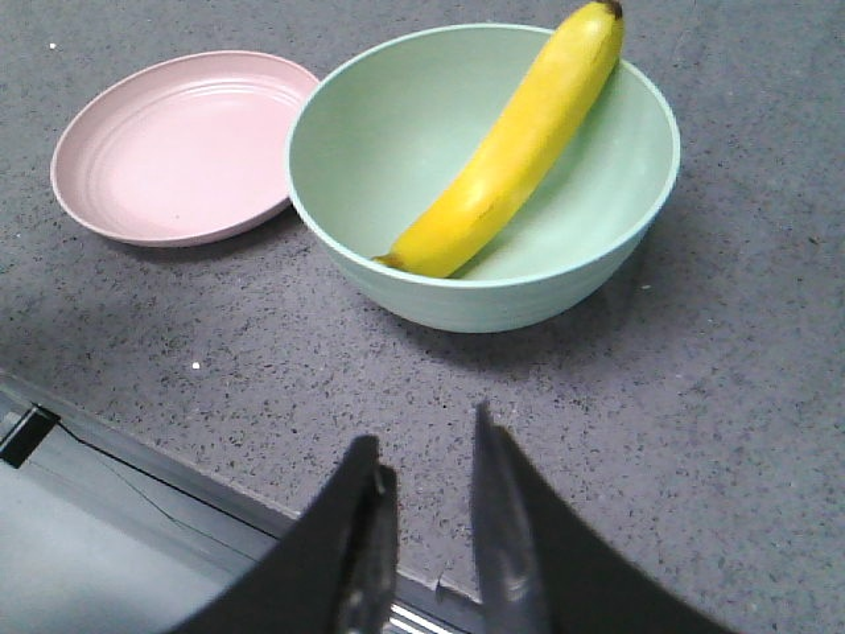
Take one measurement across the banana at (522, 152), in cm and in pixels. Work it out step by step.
True span: about 3.9 cm
Opposite edges: (492, 128), (546, 171)
Apparent span = sqrt((546 - 492)^2 + (171 - 128)^2) = 69 px
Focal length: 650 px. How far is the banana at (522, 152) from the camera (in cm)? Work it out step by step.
Depth = focal length * true span / apparent span = 650 * 3.9 / 69 = 36.7 cm
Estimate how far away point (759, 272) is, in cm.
38.3
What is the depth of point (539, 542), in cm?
7.7
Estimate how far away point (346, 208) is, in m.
0.377
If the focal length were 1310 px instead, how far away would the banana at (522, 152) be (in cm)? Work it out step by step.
Depth = focal length * true span / apparent span = 1310 * 3.9 / 69 = 74.0 cm
